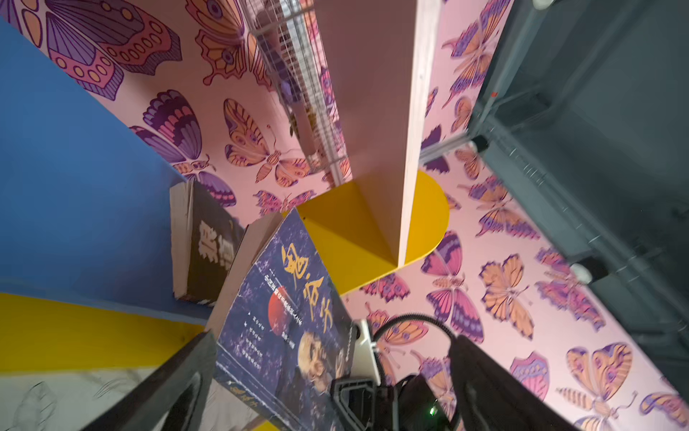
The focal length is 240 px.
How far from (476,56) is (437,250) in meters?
0.550

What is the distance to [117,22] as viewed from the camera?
13.92 inches

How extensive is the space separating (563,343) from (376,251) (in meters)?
0.658

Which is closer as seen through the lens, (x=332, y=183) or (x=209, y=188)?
(x=209, y=188)

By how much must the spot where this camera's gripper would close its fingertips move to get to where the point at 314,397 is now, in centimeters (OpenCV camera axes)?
(-1.5, 11.6, 13.7)

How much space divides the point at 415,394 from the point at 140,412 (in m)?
0.390

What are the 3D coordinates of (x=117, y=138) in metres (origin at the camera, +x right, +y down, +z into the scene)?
(-0.234, -0.074, 0.265)

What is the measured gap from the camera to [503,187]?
863 millimetres

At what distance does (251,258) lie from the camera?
20.1 cm

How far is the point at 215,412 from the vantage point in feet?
1.422

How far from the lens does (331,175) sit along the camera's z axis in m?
0.861

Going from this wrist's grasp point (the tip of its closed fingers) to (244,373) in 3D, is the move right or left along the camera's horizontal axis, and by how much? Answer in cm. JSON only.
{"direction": "left", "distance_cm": 5.7}

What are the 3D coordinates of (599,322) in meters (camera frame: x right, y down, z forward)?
(0.742, 0.288, 0.667)

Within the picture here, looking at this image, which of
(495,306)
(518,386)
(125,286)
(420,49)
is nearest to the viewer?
(518,386)

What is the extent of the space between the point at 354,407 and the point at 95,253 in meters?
0.300

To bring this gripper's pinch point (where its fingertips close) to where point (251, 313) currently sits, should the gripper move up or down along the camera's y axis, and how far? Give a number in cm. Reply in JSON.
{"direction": "down", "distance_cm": 2.1}

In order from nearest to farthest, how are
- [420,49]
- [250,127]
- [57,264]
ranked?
[420,49]
[57,264]
[250,127]

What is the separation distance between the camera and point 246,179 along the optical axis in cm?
71.0

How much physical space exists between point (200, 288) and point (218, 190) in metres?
0.478

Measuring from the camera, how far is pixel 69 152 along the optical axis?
0.205 meters

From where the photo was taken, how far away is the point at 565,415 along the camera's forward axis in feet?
1.990

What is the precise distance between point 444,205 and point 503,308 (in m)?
0.497

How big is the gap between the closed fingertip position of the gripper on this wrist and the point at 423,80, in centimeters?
13.5

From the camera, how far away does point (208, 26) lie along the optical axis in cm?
40.0

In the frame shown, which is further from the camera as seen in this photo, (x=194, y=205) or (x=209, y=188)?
(x=209, y=188)

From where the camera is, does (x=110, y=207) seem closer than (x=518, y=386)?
No

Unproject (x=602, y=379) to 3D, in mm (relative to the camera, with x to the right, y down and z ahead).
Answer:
(696, 404, 620)
